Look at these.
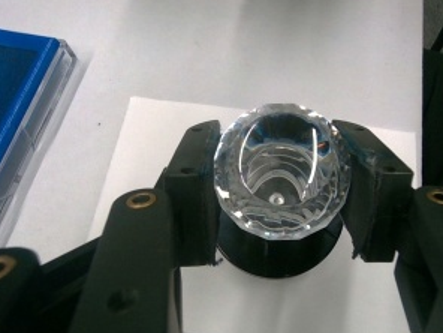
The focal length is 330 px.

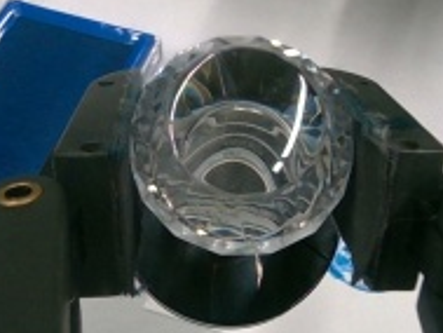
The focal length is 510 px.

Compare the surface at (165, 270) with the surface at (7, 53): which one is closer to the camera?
the surface at (165, 270)

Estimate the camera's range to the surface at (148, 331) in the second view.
19.8 centimeters

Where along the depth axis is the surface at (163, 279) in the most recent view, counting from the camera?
10.4 centimeters

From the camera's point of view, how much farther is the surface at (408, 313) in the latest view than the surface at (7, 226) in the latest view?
13.5 centimeters

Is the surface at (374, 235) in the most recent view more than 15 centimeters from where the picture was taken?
no

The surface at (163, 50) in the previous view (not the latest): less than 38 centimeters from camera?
yes

